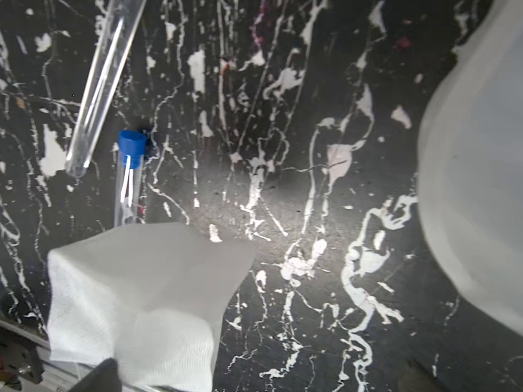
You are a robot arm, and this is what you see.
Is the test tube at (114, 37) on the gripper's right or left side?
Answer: Going by the photo, left.
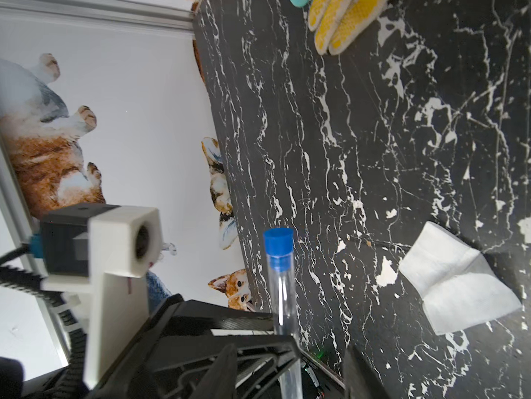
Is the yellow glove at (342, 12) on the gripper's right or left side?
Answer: Going by the photo, right.
